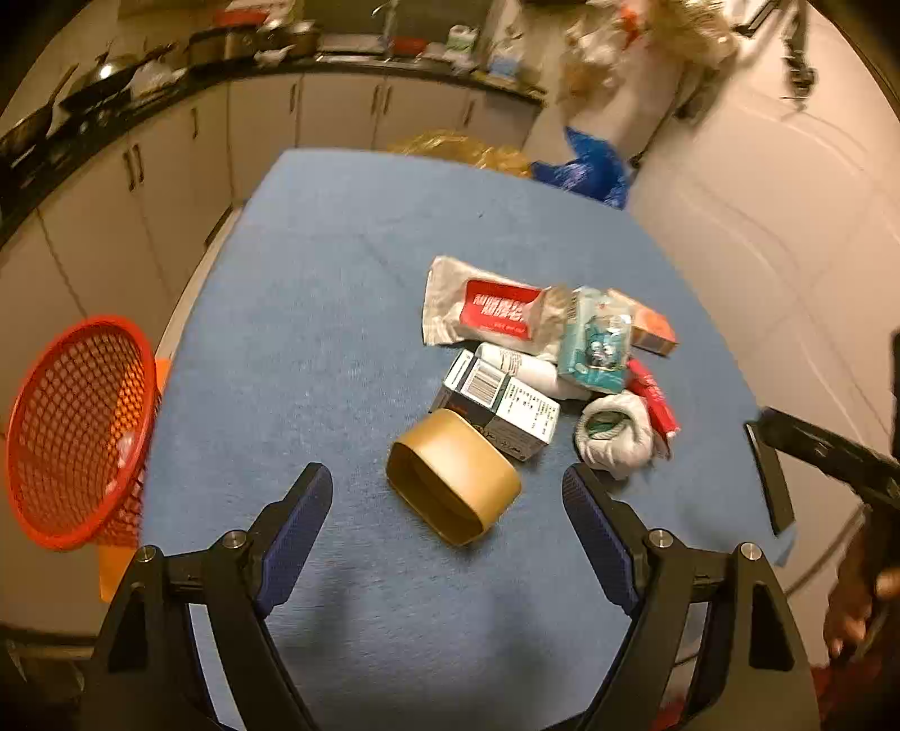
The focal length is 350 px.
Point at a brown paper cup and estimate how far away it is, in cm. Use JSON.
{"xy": [453, 484], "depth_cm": 14.6}
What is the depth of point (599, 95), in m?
0.812
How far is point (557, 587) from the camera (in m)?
0.183
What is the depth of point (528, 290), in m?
0.254
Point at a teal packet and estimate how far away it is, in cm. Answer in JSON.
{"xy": [597, 343], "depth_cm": 24.5}
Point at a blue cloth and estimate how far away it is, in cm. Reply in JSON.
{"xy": [338, 281], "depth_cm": 28.7}
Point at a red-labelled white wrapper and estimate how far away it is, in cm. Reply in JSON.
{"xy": [490, 310], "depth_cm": 26.4}
